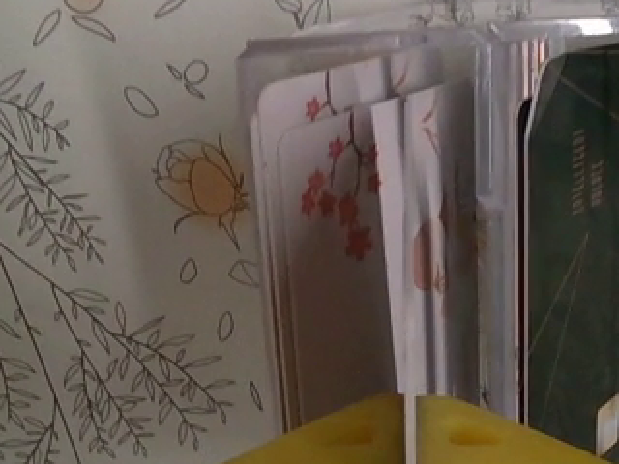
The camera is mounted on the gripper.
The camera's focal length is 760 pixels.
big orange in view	0
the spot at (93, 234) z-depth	17.7 cm
